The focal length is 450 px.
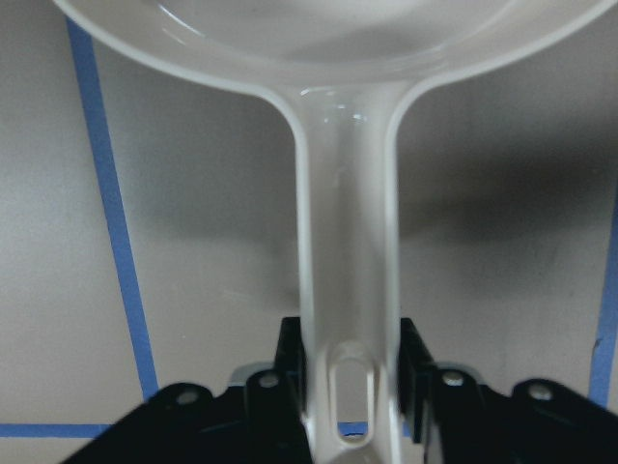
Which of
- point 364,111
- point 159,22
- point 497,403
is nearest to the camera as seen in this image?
point 497,403

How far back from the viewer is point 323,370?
161 mm

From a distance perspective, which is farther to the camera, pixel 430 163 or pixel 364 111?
pixel 430 163

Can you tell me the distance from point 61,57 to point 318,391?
17.9 cm

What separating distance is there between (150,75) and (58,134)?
0.174 ft

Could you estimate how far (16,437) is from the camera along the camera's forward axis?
261 millimetres

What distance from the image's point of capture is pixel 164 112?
203 millimetres

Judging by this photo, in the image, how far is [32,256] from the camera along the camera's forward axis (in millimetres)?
227

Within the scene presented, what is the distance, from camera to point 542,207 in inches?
8.14

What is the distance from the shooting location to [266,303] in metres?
0.228

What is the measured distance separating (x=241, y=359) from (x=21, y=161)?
0.144 m

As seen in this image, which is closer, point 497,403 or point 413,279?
point 497,403

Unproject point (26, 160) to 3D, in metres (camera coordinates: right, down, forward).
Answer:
(-0.137, -0.033, 0.213)

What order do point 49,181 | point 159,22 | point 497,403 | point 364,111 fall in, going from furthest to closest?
point 49,181
point 159,22
point 364,111
point 497,403

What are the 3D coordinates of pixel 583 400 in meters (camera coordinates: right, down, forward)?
(0.058, 0.037, 0.098)

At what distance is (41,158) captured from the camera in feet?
0.695

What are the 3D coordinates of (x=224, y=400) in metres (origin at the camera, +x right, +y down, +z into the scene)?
(-0.021, 0.038, 0.102)

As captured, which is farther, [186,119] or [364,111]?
[186,119]

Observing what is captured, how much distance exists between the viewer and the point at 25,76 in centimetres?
20.1

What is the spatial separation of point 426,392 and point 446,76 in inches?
4.82

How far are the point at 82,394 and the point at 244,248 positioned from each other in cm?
12.9

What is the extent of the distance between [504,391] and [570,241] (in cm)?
8.6

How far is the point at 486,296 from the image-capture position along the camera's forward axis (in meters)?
0.221
